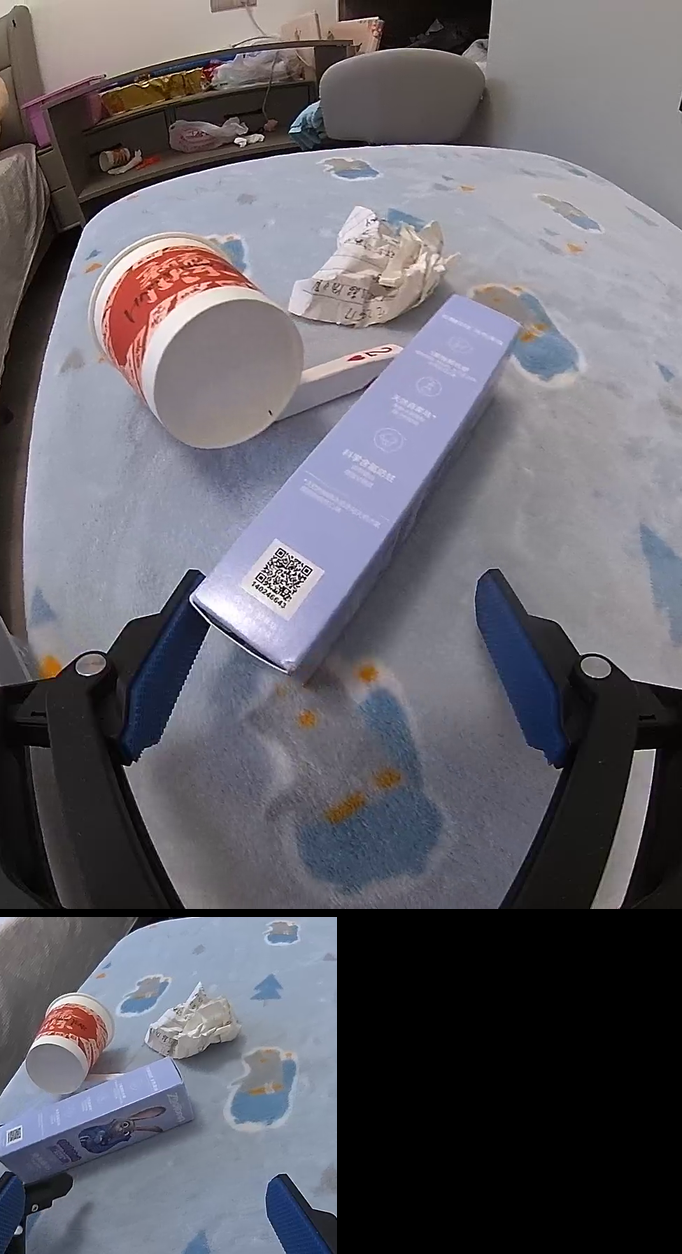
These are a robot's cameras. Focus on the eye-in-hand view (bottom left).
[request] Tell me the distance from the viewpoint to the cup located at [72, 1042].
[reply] ~26.7 centimetres
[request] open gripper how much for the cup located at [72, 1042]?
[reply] ~5.9 centimetres
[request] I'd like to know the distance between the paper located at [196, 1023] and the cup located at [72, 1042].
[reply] ~10.7 centimetres
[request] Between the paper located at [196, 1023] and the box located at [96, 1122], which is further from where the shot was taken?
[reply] the paper
